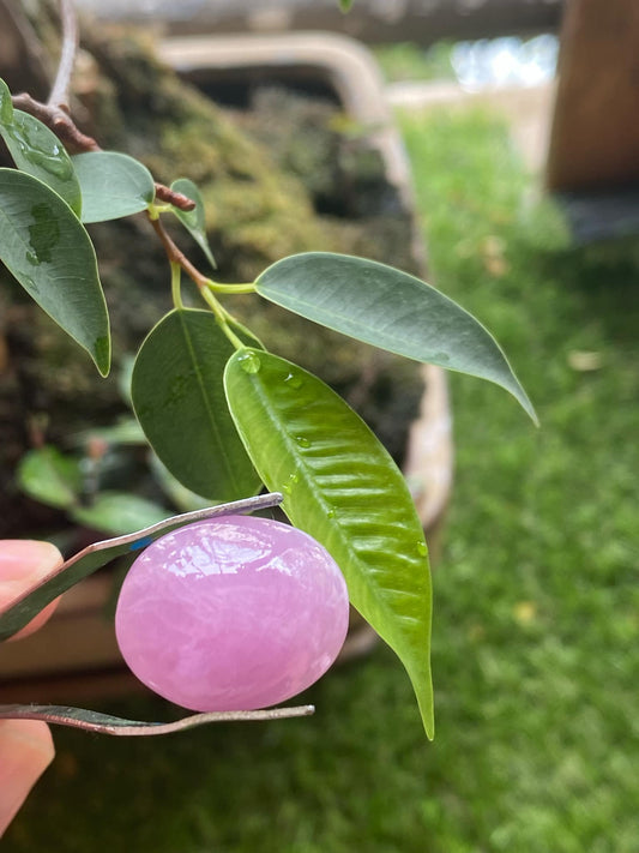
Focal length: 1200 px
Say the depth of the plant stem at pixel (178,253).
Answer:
11.6 cm
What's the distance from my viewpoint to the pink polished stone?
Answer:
9.9 cm
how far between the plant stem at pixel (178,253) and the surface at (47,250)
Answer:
1.5 cm
